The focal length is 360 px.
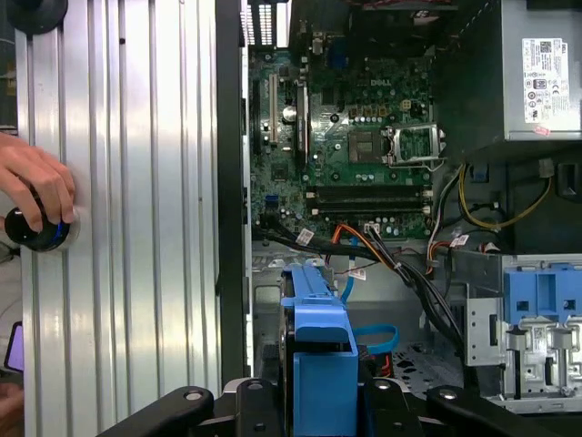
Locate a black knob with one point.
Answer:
(20,228)

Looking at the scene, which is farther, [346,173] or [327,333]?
[346,173]

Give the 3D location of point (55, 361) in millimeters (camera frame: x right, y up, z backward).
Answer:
(-306, -182, -468)

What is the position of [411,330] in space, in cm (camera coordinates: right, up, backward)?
(16.4, -14.5, -48.2)

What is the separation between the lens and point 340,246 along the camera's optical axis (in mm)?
401

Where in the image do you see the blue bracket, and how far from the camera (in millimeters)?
(318,338), 118 millimeters

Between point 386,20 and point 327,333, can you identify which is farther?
point 386,20

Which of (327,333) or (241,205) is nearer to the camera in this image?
(327,333)

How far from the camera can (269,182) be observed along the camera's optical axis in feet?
1.51

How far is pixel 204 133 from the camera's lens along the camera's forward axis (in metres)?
0.48

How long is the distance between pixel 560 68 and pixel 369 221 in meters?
0.24

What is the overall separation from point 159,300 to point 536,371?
1.393 ft

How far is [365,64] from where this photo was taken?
1.526 ft

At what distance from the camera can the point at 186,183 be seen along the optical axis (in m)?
0.48

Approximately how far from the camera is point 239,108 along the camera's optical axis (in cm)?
30.5

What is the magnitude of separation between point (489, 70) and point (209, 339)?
445mm

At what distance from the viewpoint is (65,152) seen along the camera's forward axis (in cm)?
47.2

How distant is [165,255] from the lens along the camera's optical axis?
47.5 cm
